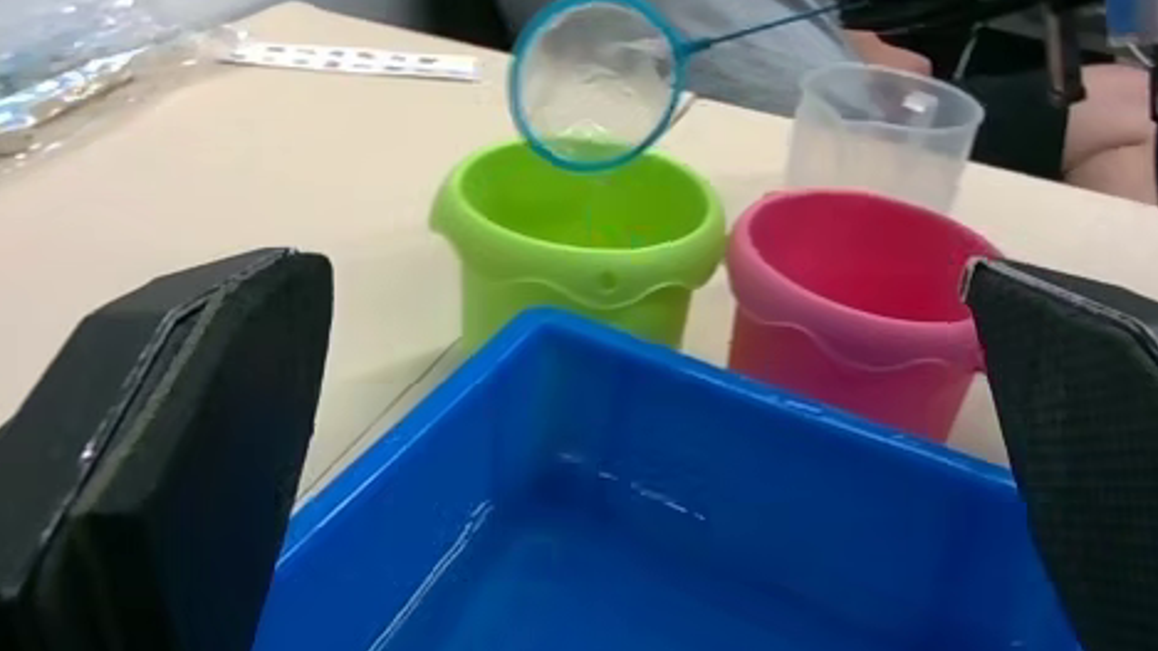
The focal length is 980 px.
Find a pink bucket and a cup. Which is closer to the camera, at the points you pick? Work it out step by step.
Pink bucket: at (854, 318), depth ≈ 32.4 cm
Cup: at (892, 132), depth ≈ 42.9 cm
Compare the depths: 32.4 < 42.9
Closer to the camera: pink bucket
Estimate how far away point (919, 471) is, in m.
0.278
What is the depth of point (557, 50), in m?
0.398
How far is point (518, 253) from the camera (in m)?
0.351
